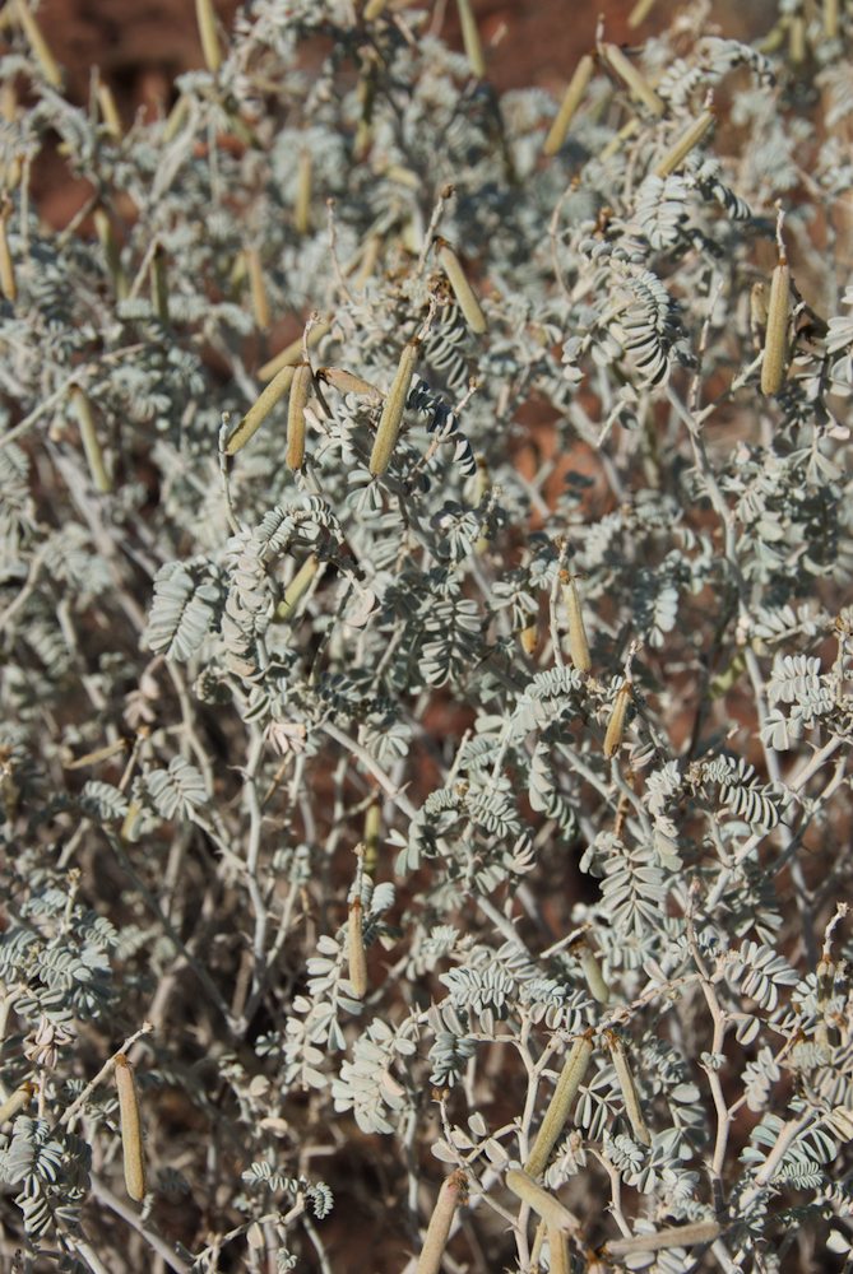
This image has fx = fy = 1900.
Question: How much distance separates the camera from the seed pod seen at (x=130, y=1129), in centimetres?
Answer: 36.6 cm

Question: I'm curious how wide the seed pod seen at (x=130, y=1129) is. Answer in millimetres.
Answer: 4 mm

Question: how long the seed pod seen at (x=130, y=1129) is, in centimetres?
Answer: 2.9 cm

